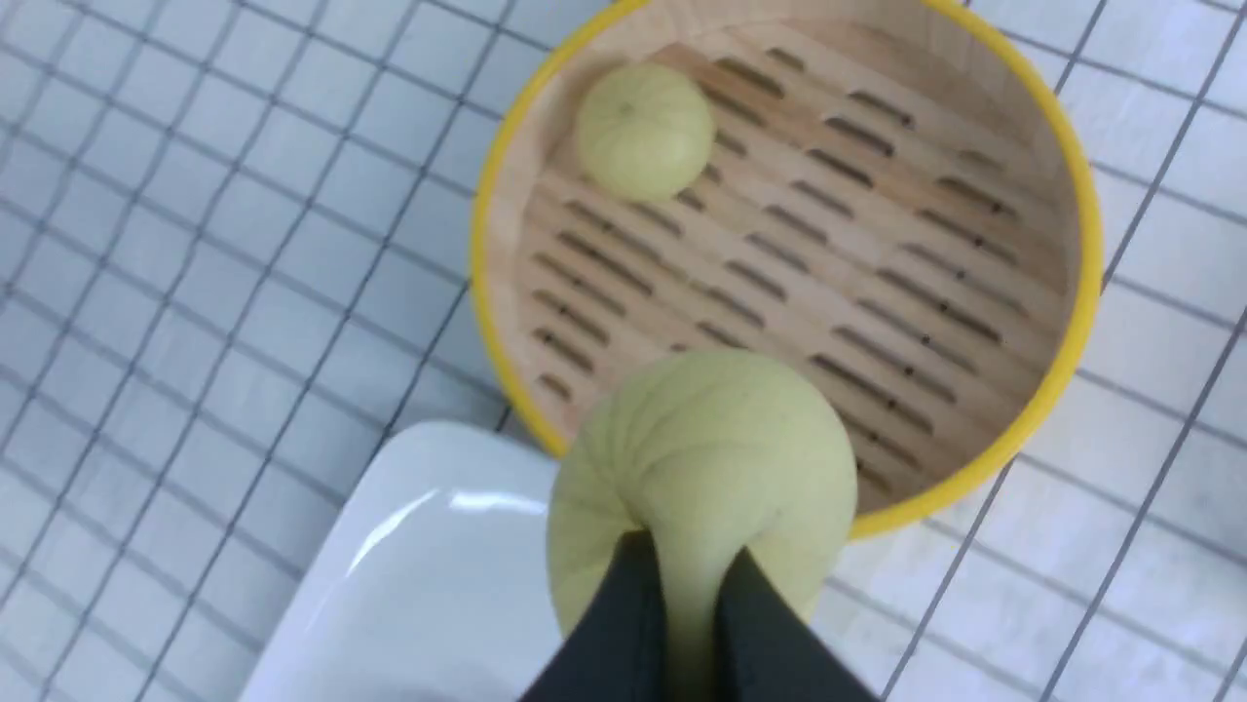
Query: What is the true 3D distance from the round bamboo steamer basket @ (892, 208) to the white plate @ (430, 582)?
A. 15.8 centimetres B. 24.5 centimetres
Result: B.
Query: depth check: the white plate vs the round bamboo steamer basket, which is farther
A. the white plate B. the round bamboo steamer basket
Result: A.
